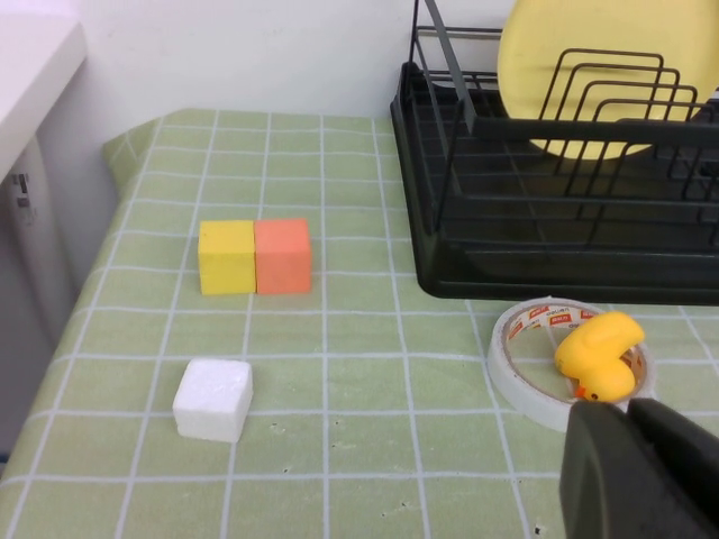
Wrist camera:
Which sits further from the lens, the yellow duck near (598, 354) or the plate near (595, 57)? the plate
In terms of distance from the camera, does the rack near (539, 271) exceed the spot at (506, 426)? yes
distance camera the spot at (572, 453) ~110 millimetres
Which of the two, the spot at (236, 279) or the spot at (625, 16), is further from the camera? the spot at (625, 16)
